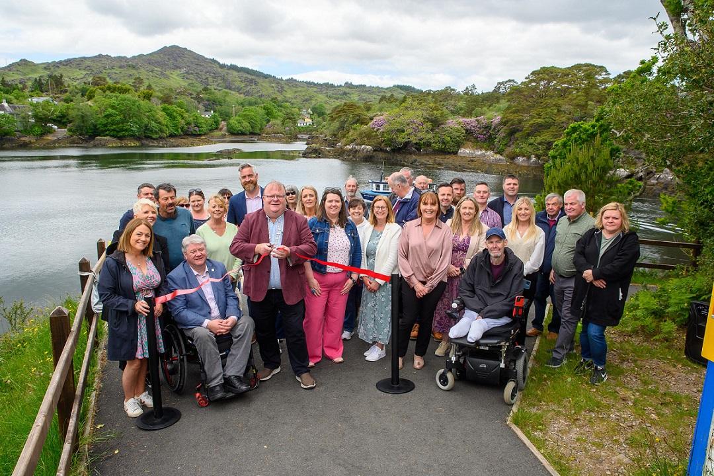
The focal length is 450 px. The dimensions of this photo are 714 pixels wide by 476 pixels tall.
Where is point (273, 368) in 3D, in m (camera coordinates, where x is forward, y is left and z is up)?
(4.88, 0.90, -1.41)

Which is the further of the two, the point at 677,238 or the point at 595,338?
the point at 677,238

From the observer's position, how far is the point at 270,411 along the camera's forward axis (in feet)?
13.6

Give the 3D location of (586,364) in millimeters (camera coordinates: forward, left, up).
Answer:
(4836, -2442, -1350)

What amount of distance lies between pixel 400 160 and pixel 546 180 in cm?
4133

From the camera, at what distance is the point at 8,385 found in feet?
19.7

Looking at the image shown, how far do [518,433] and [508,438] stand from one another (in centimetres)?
12

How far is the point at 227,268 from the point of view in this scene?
5090 mm

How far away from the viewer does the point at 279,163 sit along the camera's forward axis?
162 feet

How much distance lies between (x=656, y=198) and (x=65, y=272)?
1216 inches

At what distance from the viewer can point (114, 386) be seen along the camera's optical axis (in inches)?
182

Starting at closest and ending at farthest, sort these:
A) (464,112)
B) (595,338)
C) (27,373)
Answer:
(595,338), (27,373), (464,112)

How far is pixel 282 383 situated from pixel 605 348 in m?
3.31

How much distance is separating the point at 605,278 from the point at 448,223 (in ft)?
6.11

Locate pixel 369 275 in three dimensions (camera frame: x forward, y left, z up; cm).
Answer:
(497, -14, -41)

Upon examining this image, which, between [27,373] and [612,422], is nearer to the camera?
[612,422]

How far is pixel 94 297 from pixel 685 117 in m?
7.17

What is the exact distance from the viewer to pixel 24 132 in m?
69.2

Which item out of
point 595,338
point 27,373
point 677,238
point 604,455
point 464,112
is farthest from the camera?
point 464,112

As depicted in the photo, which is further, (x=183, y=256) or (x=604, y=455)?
(x=183, y=256)

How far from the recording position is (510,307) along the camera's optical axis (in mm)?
4512

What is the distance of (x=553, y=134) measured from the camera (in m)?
40.3

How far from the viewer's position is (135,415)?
4023mm
